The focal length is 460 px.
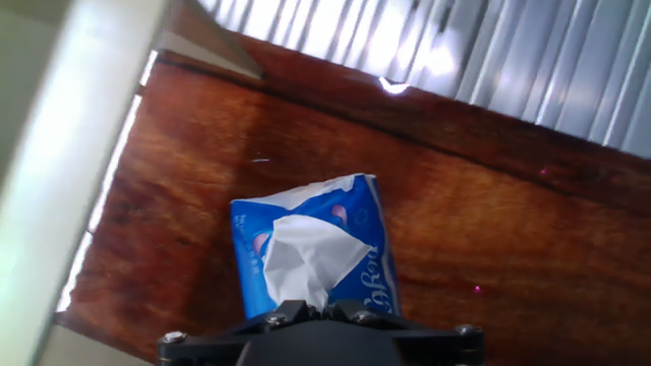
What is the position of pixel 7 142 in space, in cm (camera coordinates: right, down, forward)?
(-22.1, -2.5, 31.8)

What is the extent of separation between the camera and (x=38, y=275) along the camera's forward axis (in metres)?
0.31

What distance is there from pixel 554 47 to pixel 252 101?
1.185 ft

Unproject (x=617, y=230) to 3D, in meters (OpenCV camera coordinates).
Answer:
(0.325, 0.058, 0.518)

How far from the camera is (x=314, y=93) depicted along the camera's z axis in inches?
21.97

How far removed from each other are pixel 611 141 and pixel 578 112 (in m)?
0.05

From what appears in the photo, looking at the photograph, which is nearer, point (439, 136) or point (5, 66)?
point (5, 66)

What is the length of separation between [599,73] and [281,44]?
37.3cm

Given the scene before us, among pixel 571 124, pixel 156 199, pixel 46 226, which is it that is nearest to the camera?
pixel 46 226

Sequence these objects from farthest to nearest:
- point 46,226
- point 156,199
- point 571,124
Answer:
point 156,199 > point 571,124 > point 46,226

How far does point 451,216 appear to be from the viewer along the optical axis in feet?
1.76

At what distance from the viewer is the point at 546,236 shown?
1.723ft

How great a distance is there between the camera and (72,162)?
313 mm

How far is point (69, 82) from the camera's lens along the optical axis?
1.032ft

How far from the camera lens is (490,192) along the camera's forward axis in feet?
1.75

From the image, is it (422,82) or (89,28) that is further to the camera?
(422,82)

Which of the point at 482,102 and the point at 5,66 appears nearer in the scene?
the point at 5,66

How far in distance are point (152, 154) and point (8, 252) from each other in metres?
0.27

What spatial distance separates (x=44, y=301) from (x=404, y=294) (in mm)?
365

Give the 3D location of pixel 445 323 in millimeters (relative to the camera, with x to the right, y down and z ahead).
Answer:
(134, 167, 532)

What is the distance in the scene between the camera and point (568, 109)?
53.0cm

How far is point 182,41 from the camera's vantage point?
1.674 ft

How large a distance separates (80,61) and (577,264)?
524mm
